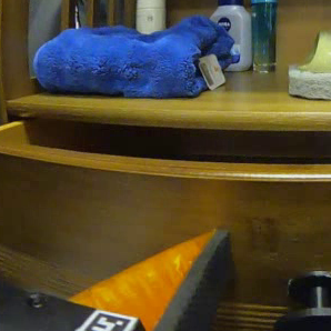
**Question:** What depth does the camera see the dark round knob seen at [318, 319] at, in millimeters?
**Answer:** Roughly 111 millimeters.

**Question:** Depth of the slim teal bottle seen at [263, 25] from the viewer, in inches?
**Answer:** Depth: 18.2 inches.

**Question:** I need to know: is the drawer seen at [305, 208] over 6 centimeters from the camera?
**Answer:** yes

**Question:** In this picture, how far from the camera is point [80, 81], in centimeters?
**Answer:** 32.1 centimeters, roughly.

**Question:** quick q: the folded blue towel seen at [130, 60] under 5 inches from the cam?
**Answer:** no

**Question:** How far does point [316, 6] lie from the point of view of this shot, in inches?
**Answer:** Point [316, 6] sits about 19.2 inches away.

